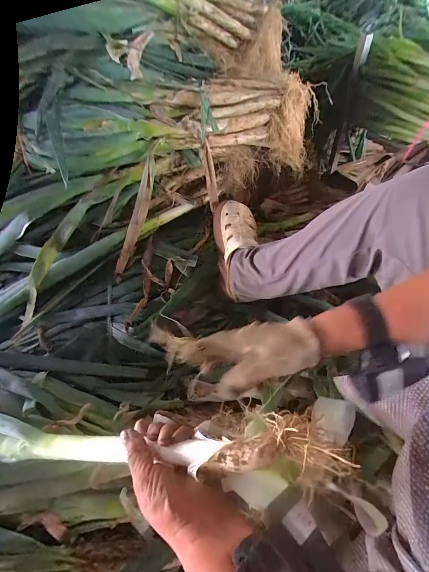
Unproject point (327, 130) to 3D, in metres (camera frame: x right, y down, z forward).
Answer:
(0.428, -0.587, 1.085)

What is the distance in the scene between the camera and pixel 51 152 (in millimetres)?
620

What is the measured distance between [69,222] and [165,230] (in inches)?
8.78

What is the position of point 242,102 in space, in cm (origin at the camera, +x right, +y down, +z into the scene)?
(6.3, -41.5, 65.1)

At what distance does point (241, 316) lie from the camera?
720 mm

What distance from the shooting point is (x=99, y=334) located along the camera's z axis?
678 mm

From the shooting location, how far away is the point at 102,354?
0.671 meters

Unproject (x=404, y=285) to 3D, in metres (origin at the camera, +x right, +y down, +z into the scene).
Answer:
(0.189, 0.000, 0.286)

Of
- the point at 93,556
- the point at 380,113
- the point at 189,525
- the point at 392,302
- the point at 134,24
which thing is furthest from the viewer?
the point at 380,113

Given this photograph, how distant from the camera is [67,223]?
0.663m

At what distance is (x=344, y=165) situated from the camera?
1139 mm

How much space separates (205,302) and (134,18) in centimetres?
69.5

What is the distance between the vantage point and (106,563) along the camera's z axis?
1.393 ft

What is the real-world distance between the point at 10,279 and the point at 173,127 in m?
0.568

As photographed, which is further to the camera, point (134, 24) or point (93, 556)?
point (134, 24)

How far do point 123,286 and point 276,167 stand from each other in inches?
19.68

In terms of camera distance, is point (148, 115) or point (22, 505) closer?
point (22, 505)

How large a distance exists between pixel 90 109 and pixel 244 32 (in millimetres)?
445

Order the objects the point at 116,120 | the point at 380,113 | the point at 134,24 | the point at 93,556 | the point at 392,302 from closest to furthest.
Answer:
the point at 392,302 → the point at 93,556 → the point at 116,120 → the point at 134,24 → the point at 380,113

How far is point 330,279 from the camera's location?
515 millimetres

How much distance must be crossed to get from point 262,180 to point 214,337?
621 mm

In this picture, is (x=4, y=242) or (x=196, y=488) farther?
(x=4, y=242)

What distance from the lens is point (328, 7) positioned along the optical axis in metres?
1.373
